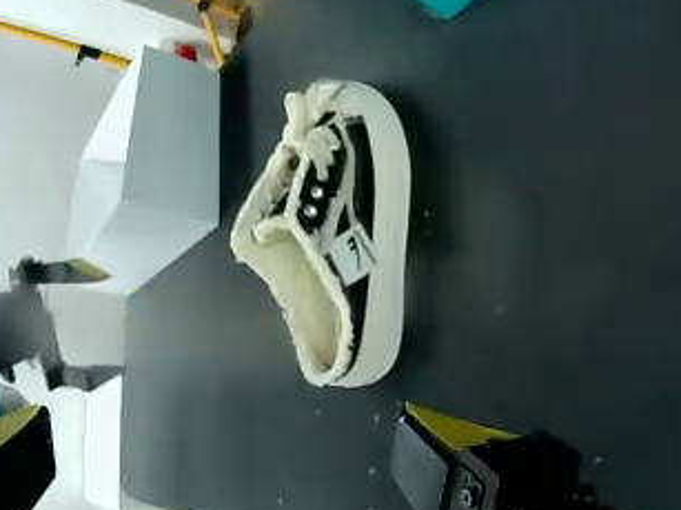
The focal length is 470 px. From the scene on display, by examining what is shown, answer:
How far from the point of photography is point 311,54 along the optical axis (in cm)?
51.9

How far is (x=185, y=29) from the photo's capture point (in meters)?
2.197

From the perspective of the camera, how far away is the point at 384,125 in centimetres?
36.8

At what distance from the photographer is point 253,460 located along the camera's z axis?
44.9 cm

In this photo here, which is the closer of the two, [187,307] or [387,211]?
[387,211]

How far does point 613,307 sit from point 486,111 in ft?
0.545

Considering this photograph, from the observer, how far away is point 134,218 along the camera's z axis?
1.855 ft

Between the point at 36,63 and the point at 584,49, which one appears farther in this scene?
the point at 36,63

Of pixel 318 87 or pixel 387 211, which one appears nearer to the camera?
pixel 387 211

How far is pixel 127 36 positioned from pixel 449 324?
2.461m

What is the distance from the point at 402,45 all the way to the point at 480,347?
27.3cm

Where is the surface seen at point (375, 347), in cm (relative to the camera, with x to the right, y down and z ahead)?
(2.7, 6.7, 34.0)

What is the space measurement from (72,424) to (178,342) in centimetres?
113.1

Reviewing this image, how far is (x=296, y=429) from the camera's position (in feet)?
1.358

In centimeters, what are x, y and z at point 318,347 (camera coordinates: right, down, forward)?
(-1.6, 6.9, 34.9)

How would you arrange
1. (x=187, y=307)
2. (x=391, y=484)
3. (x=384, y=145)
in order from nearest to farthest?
(x=391, y=484) → (x=384, y=145) → (x=187, y=307)

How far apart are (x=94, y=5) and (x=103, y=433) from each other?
1994 mm

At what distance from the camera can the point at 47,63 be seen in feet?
5.688

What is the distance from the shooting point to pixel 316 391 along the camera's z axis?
1.334 ft

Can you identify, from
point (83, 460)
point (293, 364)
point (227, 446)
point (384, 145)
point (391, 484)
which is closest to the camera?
point (391, 484)

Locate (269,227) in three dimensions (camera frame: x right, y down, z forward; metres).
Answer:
(-0.051, -0.020, 0.334)

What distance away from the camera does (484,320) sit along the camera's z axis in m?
0.301

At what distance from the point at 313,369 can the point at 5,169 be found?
1.764 meters
